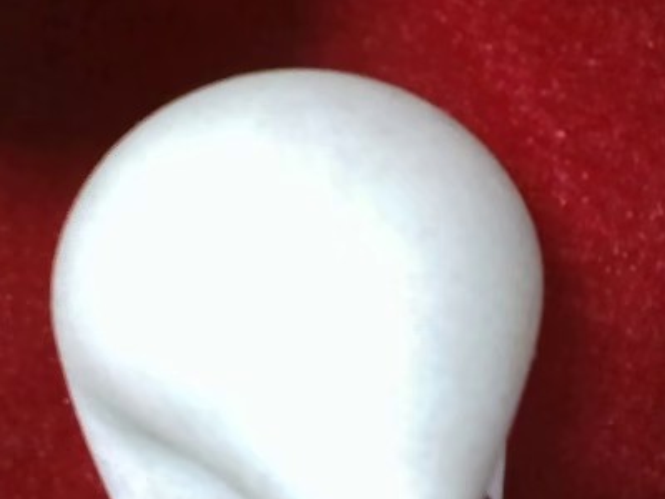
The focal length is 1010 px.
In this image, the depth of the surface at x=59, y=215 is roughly 128 mm.
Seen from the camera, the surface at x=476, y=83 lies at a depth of 131 mm.
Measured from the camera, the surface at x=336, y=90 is 122 mm away.
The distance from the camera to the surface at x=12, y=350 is 131 mm.
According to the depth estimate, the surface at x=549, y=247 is 136 mm from the camera.
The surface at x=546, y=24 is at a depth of 131 mm.
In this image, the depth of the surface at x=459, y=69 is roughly 131 mm.
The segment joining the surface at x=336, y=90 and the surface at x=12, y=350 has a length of 53 mm.
